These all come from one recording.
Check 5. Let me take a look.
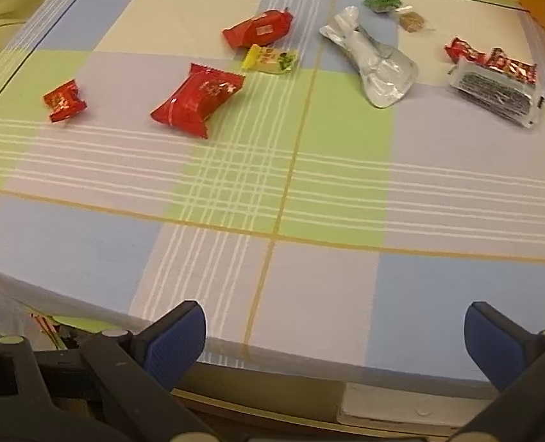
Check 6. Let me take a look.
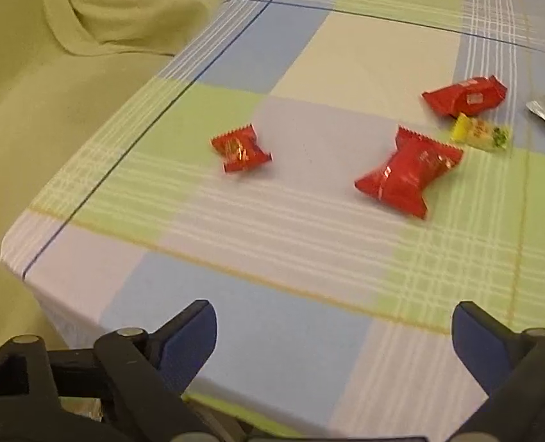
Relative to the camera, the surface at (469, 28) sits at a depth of 46.0 cm.
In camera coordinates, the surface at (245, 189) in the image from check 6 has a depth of 33.6 cm.
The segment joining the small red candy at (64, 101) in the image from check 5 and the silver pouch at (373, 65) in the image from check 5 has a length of 26.6 cm.
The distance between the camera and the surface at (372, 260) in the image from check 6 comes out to 28.8 cm.
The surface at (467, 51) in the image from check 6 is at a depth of 43.0 cm.
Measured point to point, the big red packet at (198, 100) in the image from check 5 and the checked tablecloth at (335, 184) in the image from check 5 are 12.2 cm apart.
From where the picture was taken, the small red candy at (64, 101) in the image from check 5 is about 36.9 cm away.
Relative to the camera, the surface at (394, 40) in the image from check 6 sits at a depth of 45.0 cm.
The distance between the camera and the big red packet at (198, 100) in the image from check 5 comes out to 35.1 cm.
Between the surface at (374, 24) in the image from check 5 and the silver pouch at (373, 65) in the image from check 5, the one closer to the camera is the silver pouch at (373, 65) in the image from check 5.
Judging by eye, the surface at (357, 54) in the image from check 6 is 43.7 cm from the camera.
